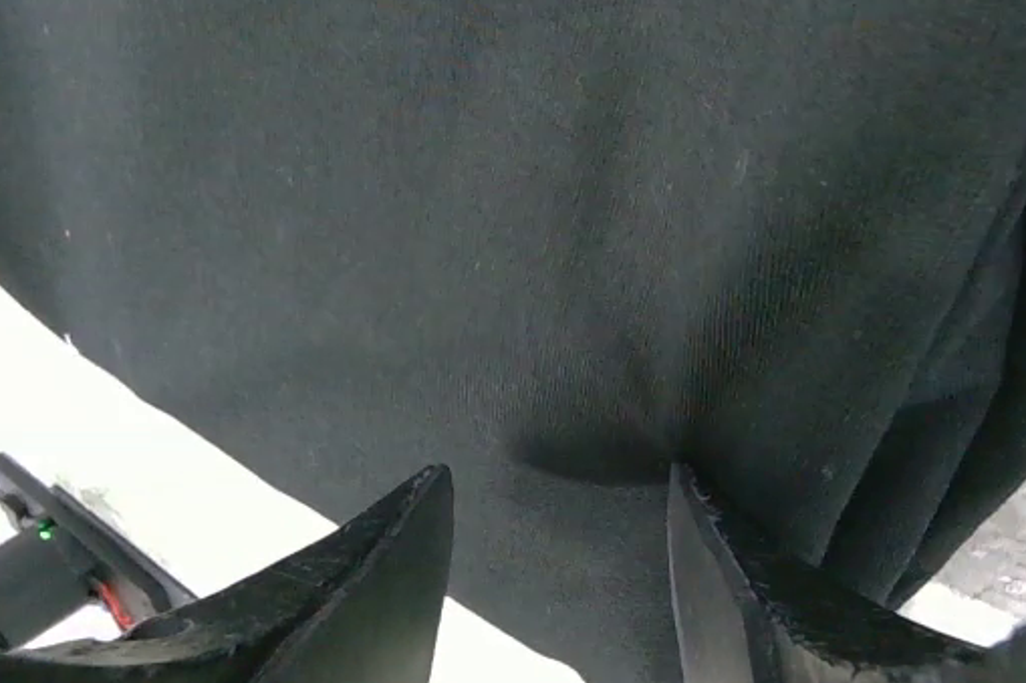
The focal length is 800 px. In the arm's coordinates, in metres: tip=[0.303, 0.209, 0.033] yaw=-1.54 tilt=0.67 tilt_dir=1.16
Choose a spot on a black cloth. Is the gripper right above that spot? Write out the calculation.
Black cloth: at (797, 200)
Spot straight below the gripper: (564, 478)
Error right in the picture ≈ 0.035 m
Error up in the picture ≈ 0.061 m
Picture right, in the arm's axes = (cos(yaw), sin(yaw)) = (cos(-1.54), sin(-1.54)) = (0.031, -1.000)
Picture up, in the arm's axes = (-sin(yaw), cos(yaw)) = (1.000, 0.031)
Move = error right * picture right + error up * picture up = 0.035 * (0.031, -1.000) + 0.061 * (1.000, 0.031) = (0.062, -0.033) m
Target = tip + move = (0.303, 0.209) + (0.062, -0.033) = (0.365, 0.176) m
Length of the move = sqrt(0.062^2 + (-0.033)^2) = 0.070 m
Lined up (within 0.02 m)? 0.070 >= 0.02, so no
